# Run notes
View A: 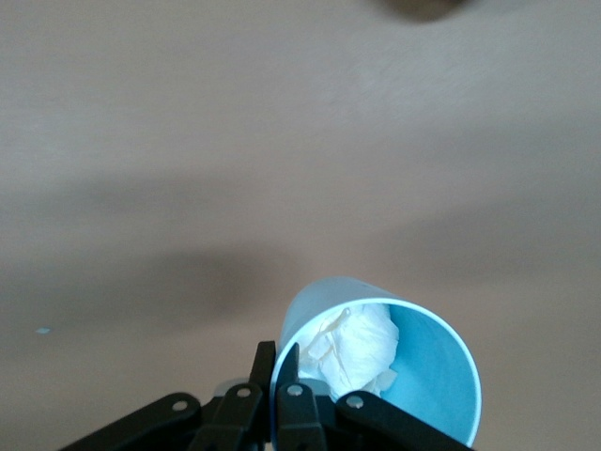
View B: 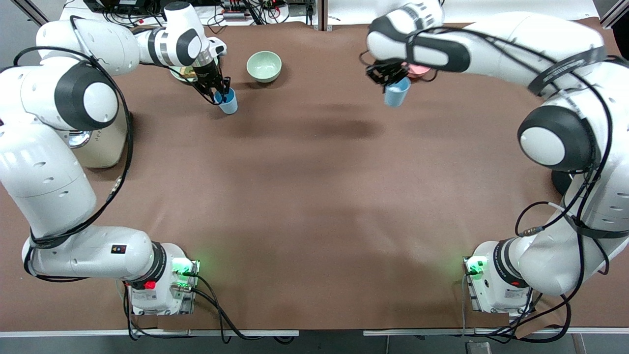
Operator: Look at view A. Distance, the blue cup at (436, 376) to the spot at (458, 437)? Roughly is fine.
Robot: about 3 cm
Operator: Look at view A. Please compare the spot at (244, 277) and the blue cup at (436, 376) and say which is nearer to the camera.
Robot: the blue cup at (436, 376)
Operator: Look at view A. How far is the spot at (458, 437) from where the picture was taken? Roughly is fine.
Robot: about 14 cm
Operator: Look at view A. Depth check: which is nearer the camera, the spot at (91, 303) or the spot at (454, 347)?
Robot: the spot at (454, 347)
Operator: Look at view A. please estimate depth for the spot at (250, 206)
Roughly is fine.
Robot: about 32 cm
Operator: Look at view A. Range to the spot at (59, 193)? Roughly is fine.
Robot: about 29 cm
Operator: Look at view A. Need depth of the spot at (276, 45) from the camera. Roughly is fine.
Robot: about 28 cm
